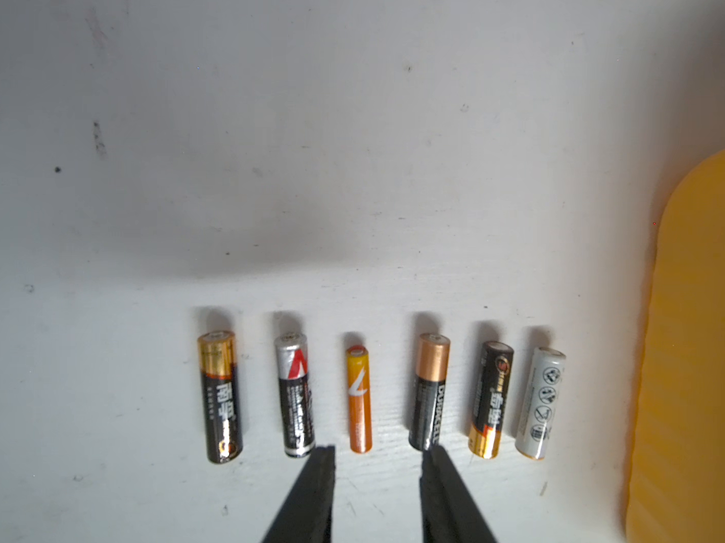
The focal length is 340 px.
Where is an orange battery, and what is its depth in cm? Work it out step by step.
Position in the image: (357, 399)
Opposite edges: (356, 344), (362, 453)
Apparent span = √((362 - 356)² + (453 - 344)²) = 109 px
Physical span ≈ 4.6 cm
Depth = focal length · physical span / apparent span = 340 · 4.6 / 109 = 14.3 cm
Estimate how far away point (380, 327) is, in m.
0.16
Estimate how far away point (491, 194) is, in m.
0.15
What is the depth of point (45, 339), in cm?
13.5
